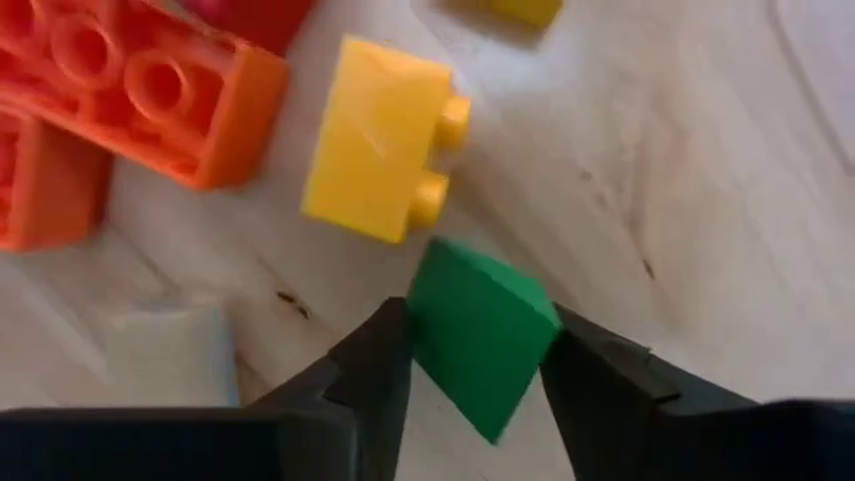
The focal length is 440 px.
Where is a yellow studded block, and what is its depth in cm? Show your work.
Pixel: (381, 140)
Edges: (362, 234), (412, 55)
Size in pixels = √((412 - 362)² + (234 - 55)²) = 186 px
True size ≈ 3.3 cm
Depth = focal length × true size / size in pixels = 440 × 3.3 / 186 = 7.8 cm
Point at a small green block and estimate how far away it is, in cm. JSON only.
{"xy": [477, 332], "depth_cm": 9.3}
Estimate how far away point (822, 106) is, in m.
0.101
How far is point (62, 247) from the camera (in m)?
0.128
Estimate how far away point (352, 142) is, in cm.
7.9
